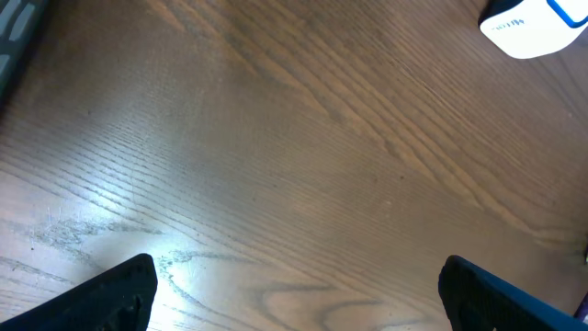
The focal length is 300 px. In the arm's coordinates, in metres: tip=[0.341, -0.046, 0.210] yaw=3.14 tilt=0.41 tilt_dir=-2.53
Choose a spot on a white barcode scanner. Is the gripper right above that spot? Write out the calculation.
White barcode scanner: at (531, 27)
Spot straight below the gripper: (220, 153)
Error right in the picture ~ 0.328 m
Error up in the picture ~ 0.132 m
Picture right, in the arm's axes = (cos(yaw), sin(yaw)) = (cos(3.14), sin(3.14)) = (-1.000, 0.002)
Picture up, in the arm's axes = (-sin(yaw), cos(yaw)) = (-0.002, -1.000)
Move = error right * picture right + error up * picture up = 0.328 * (-1.000, 0.002) + 0.132 * (-0.002, -1.000) = (-0.328, -0.131) m
Goal = tip + move = (0.341, -0.046) + (-0.328, -0.131) = (0.013, -0.177) m
Length of the move = sqrt((-0.328)**2 + (-0.131)**2) = 0.353 m
Lined up (within 0.02 m)? 0.353 >= 0.02, so no
